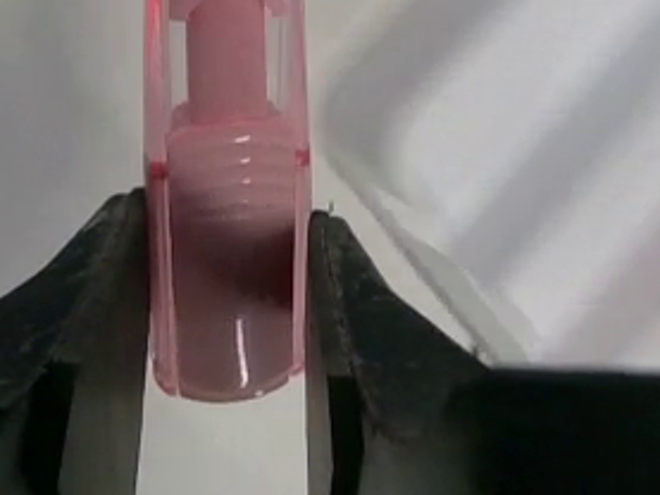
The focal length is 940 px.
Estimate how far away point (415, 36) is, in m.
0.286
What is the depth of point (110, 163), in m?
0.247
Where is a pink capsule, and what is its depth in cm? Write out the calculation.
Location: (227, 96)
Endpoints: (146, 126), (306, 126)
Size in pixels = 306 - 146 = 160 px
Actual size ≈ 2.3 cm
Distance = focal length · actual size / size in pixels = 940 · 2.3 / 160 = 13.5 cm
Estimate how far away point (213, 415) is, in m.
0.290
